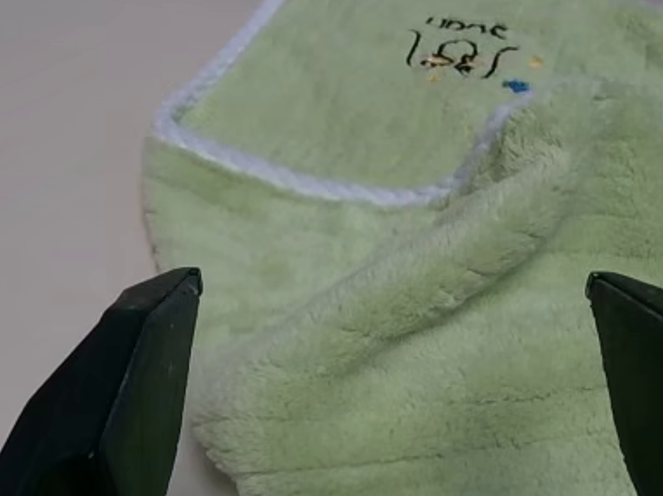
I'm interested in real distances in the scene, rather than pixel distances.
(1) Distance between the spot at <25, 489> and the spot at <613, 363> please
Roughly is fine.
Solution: The direct distance between the spot at <25, 489> and the spot at <613, 363> works out to 0.09 m.
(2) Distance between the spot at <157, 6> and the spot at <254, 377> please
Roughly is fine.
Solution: The direct distance between the spot at <157, 6> and the spot at <254, 377> works out to 0.26 m.
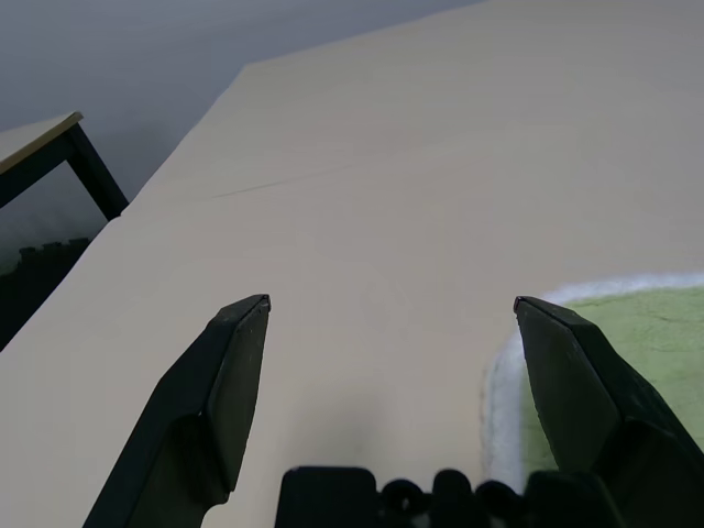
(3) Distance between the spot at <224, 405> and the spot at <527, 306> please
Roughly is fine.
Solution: The direct distance between the spot at <224, 405> and the spot at <527, 306> works out to 0.08 m.
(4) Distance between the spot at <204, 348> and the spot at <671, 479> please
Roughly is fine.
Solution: The direct distance between the spot at <204, 348> and the spot at <671, 479> works out to 0.09 m.
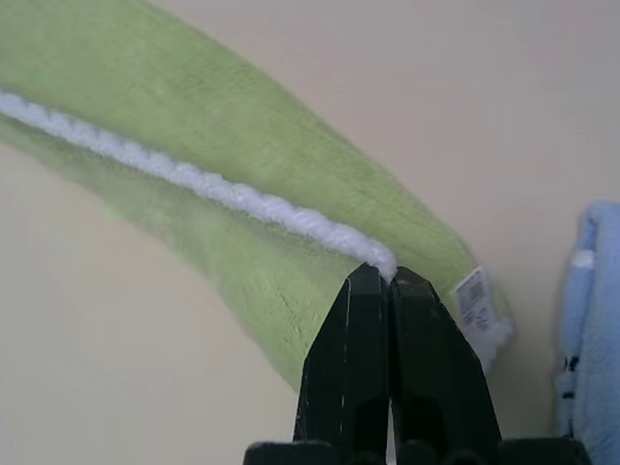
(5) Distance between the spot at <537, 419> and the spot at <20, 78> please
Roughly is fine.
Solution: The direct distance between the spot at <537, 419> and the spot at <20, 78> works out to 0.30 m.
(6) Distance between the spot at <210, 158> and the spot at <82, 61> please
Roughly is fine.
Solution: The direct distance between the spot at <210, 158> and the spot at <82, 61> works out to 0.09 m.
